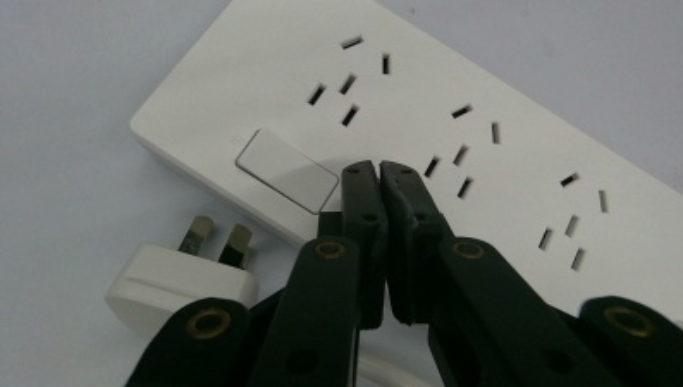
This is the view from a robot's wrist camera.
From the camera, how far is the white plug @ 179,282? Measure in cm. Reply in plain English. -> Estimated at 9.4 centimeters.
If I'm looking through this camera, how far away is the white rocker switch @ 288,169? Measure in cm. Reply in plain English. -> 11.3 centimeters from the camera.
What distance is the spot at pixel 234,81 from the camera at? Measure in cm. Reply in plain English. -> About 11.8 centimeters from the camera.
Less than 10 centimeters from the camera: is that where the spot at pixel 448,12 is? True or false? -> false
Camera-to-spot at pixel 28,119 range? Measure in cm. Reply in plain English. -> That's 13.2 centimeters.
